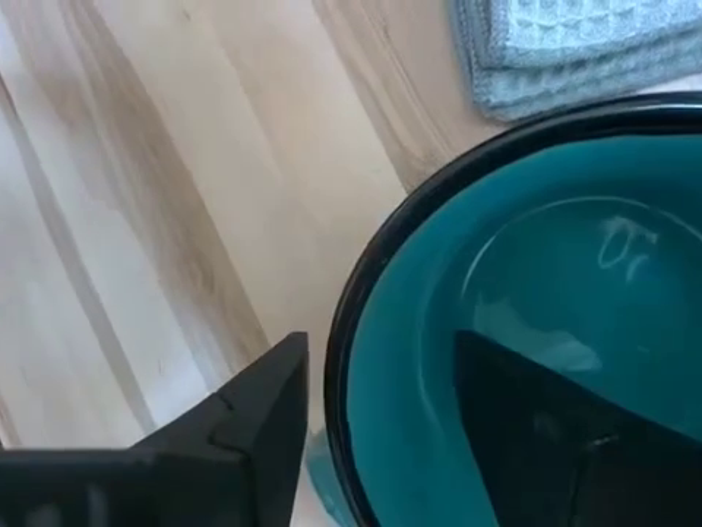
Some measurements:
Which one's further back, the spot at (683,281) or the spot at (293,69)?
That's the spot at (293,69).
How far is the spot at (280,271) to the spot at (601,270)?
Best guess: 12.6 cm.
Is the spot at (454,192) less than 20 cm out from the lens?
Yes
